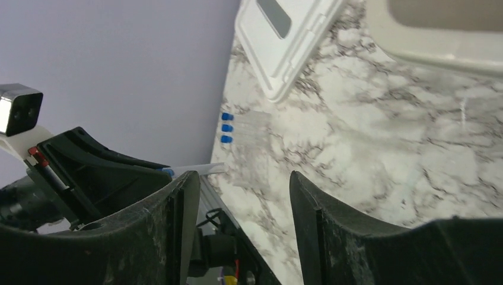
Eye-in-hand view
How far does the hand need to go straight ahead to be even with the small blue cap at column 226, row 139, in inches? Something like 7.6 inches.
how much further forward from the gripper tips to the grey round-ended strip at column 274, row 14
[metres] 0.375 metres forward.
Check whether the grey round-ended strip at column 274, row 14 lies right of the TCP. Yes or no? yes
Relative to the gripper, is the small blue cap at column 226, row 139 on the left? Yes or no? yes
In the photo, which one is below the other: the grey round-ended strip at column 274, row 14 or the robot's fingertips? The robot's fingertips appear below the grey round-ended strip at column 274, row 14 in the photo.
